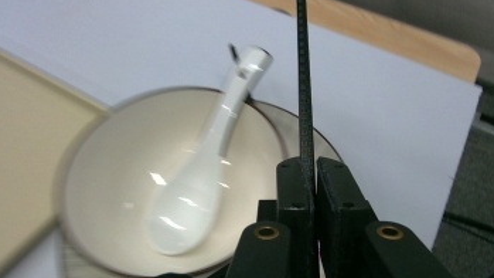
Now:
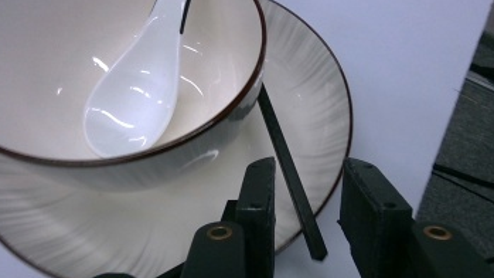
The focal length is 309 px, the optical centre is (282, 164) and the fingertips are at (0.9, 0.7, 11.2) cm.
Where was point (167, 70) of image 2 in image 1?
[211, 180]
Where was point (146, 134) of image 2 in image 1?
[196, 234]
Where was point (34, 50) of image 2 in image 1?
[117, 171]
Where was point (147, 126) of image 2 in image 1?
[197, 228]
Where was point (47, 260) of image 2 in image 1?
out of view
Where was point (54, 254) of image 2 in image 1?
out of view
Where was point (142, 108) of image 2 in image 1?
[192, 211]
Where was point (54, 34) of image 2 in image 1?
[131, 157]
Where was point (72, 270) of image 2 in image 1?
out of view
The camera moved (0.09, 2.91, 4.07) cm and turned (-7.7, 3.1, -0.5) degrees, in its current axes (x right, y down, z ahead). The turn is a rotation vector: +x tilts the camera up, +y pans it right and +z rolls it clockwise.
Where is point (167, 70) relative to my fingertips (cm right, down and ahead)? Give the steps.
Match in image 1: (211, 180)
Lens distortion: small
Corrected for the turn = (211, 180) rotated by (7.7, -3.1, 0.5) degrees = (193, 138)
Shift in y = 138 - 70 = 68 px
Pixels from centre = 138 - 164 = -26 px
Depth = (focal length * move down - pixels from centre * move ahead) / shift = (309 * 2.91 - (-26) * 4.07) / 68 = (899.19 - (-105.82)) / 68 = 1005.01 / 68 = 14.8 cm
Right of the camera = (x - centre x) * depth / focal length = (167 - 282) * 14.8 / 309 = -5.5 cm
Down from the camera = (y - centre y) * depth / focal length = (70 - 164) * 14.8 / 309 = -4.5 cm
Offset = (right, down, depth) - fingertips = (-5.5, -4.5, 14.8) - (0.9, 0.7, 11.2) = (-6.4, -5.2, 3.6) cm
Would the fingertips close on that exact spot? no
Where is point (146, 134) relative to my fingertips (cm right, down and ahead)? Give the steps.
Match in image 1: (196, 234)
Lens distortion: small
Corrected for the turn = (196, 234) rotated by (7.7, -3.1, 0.5) degrees = (179, 191)
Shift in y = 191 - 134 = 57 px
Pixels from centre = 191 - 164 = 27 px
Depth = (focal length * move down - pixels from centre * move ahead) / shift = (309 * 2.91 - 27 * 4.07) / 57 = (899.19 - 109.89) / 57 = 789.3 / 57 = 13.8 cm
Right of the camera = (x - centre x) * depth / focal length = (146 - 282) * 13.8 / 309 = -6.1 cm
Down from the camera = (y - centre y) * depth / focal length = (134 - 164) * 13.8 / 309 = -1.3 cm
Offset = (right, down, depth) - fingertips = (-6.1, -1.3, 13.8) - (0.9, 0.7, 11.2) = (-7.0, -2.0, 2.6) cm
Would the fingertips close on that exact spot? no
